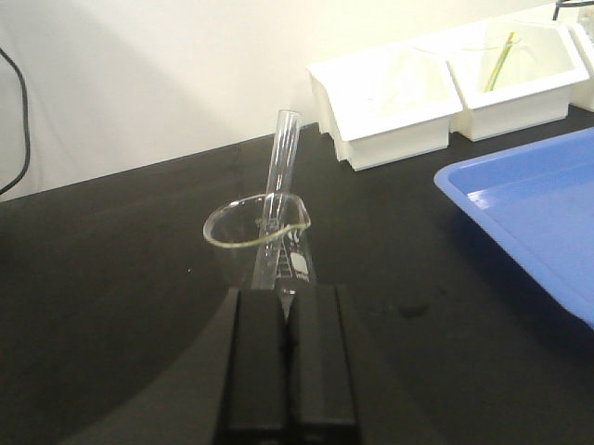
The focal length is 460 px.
Depth of the spot at (x=444, y=326) from the viewer (cm)? Leave out the unit.
34.1

Quick one: depth of the spot at (x=429, y=57) (cm)? Leave out the unit.
60.9

please estimate depth for the spot at (x=571, y=171)
Give it in cm. Leave out the unit.
48.1

how much further back is the spot at (x=483, y=196) compared to the spot at (x=412, y=366)
Give it in cm. Leave out the unit.
16.6

What is the Euclidean distance between the spot at (x=108, y=209) and the spot at (x=412, y=366) (cm)? Leave out the unit.
53.2

So how far away from us is the spot at (x=108, y=209) in this picture (cm)? Leave out the unit.
69.7

